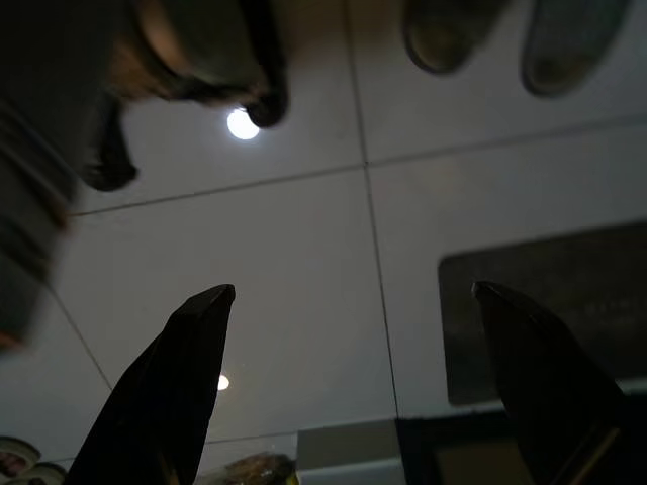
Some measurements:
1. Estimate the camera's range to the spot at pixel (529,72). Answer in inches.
19.3
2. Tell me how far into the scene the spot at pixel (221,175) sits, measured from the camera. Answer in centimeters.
56.3
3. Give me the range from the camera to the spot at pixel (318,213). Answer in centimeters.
59.2
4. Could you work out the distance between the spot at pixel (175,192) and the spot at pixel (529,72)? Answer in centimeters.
48.3
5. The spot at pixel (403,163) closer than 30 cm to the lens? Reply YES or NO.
NO
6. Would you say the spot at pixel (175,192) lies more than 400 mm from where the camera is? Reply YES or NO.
YES
